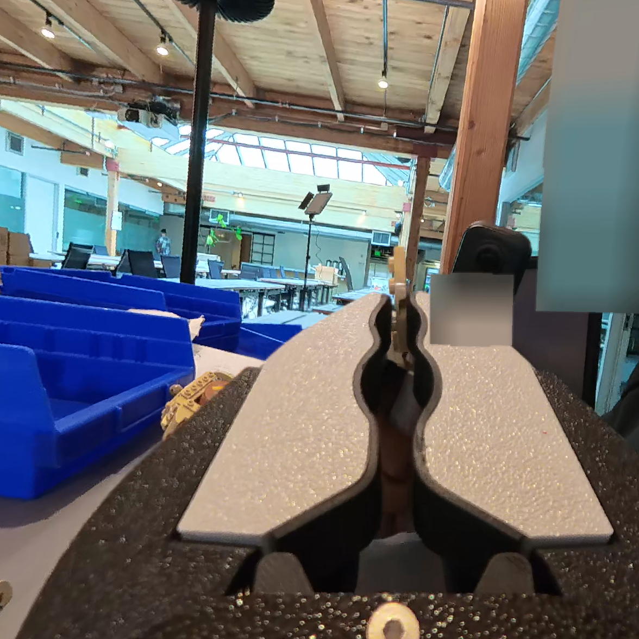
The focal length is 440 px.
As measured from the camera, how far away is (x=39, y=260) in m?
3.05

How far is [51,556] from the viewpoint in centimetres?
26.3

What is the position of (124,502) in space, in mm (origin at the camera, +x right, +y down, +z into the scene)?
(-28, 28, 73)

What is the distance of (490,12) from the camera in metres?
1.60

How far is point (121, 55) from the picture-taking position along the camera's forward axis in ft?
18.33

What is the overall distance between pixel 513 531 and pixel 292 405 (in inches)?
1.79

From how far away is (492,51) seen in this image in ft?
5.28

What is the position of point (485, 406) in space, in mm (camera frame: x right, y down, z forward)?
(33, 17, 80)

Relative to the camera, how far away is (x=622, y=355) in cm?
307.1

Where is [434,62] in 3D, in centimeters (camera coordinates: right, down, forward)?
(130.2, -275.3, 468.2)

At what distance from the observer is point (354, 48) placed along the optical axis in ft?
15.62

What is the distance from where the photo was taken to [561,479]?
0.06 metres

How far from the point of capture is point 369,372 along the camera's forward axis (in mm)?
99

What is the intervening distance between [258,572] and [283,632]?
0.01 m

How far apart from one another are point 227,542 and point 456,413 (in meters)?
0.04
